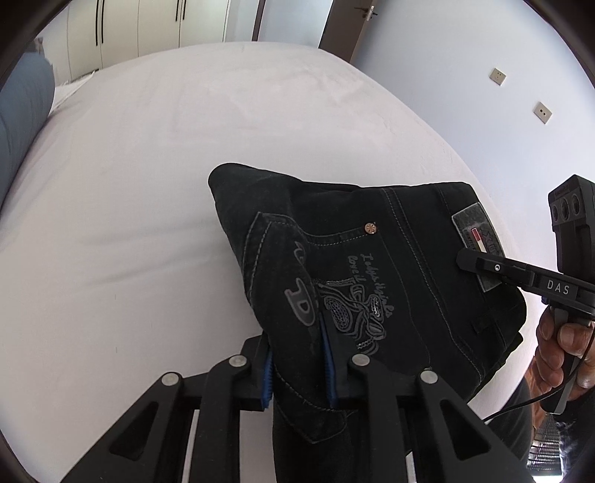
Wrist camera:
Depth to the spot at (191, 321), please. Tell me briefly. Approximately 190 millimeters.
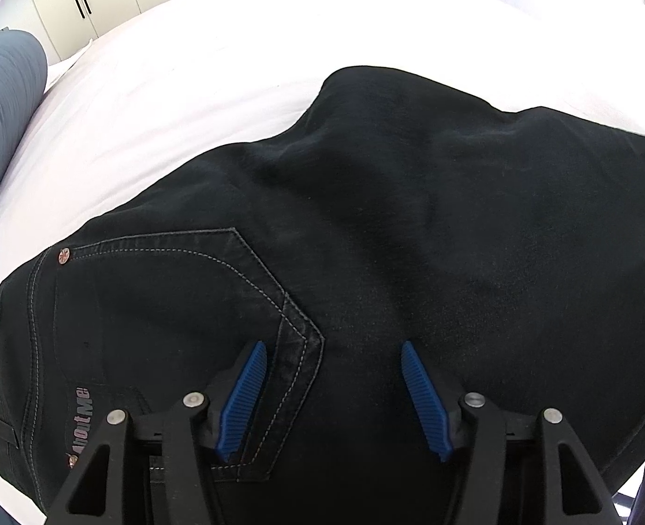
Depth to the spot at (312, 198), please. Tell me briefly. Approximately 147 millimeters.
